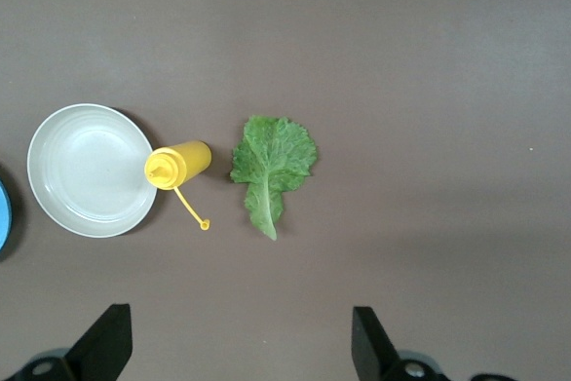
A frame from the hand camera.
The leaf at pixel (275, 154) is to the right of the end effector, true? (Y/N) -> Y
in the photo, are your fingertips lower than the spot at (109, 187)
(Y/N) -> Y
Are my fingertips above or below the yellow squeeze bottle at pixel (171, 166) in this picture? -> below
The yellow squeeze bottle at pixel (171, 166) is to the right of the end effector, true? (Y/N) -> N
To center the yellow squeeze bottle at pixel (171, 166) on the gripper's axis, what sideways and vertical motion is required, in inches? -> left: 3.7, up: 1.7
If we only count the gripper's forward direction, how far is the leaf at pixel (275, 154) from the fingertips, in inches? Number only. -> 14.6
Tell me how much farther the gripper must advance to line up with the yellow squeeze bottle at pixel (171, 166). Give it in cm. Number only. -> 24.9
